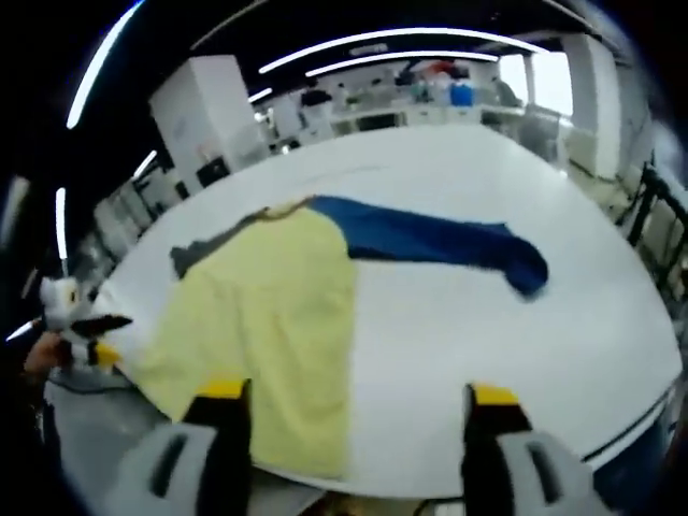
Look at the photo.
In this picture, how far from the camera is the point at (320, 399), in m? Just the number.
0.165
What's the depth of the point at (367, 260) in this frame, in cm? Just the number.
26.3
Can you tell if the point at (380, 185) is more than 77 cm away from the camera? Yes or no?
no
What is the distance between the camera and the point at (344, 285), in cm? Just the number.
24.0
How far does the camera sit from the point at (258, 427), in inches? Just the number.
6.2
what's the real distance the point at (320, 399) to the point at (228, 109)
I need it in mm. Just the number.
3437
